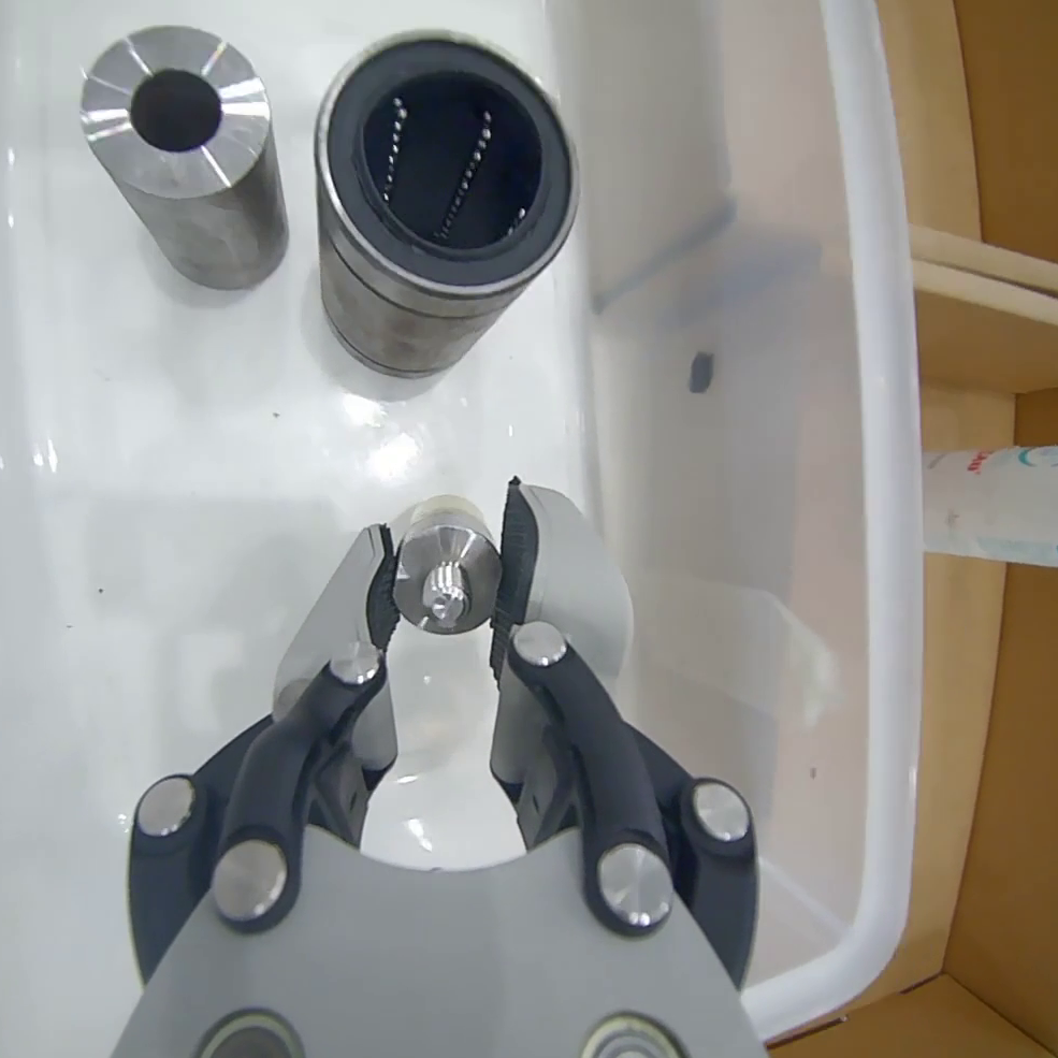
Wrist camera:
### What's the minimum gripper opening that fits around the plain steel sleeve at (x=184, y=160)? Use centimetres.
Roughly 3.7 cm.

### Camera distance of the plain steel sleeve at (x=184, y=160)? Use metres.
Roughly 0.103 m.

